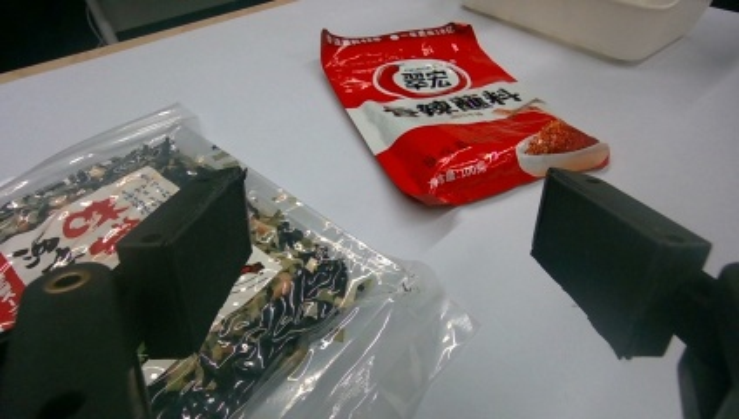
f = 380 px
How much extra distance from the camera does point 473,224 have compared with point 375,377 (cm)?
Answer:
Around 6.4cm, I think.
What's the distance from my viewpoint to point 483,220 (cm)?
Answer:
I'd say 21.9cm.
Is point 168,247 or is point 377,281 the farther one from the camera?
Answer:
Point 377,281 is deeper.
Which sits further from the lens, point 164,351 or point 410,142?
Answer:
That's point 410,142.
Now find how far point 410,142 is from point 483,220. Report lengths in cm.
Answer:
It's about 6.7cm.
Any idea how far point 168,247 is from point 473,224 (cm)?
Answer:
Somewhere around 17.8cm.
